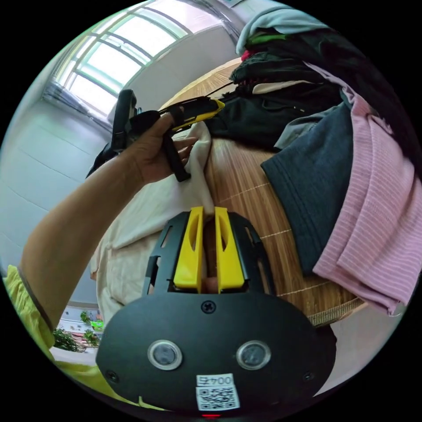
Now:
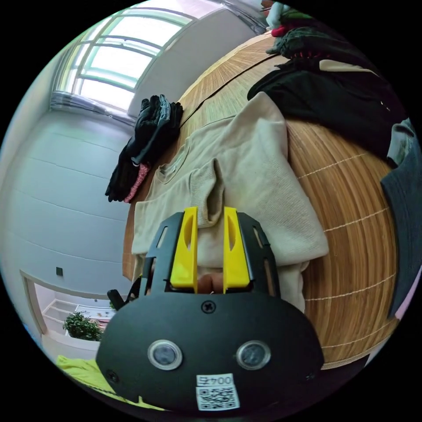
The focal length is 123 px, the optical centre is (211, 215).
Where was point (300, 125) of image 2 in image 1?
[219, 141]
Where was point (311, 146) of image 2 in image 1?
[221, 156]
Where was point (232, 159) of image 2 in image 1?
hidden
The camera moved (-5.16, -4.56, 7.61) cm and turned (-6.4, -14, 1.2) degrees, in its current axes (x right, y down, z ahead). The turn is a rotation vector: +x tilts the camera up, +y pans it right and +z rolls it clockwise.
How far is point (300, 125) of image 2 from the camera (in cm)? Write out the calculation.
Match in image 1: (219, 141)
Lens distortion: too large to triangulate
Depth by eye ≈ 10.7 cm
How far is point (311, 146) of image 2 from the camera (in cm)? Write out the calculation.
Match in image 1: (221, 156)
Lens distortion: too large to triangulate
Depth by eye ≈ 9.7 cm
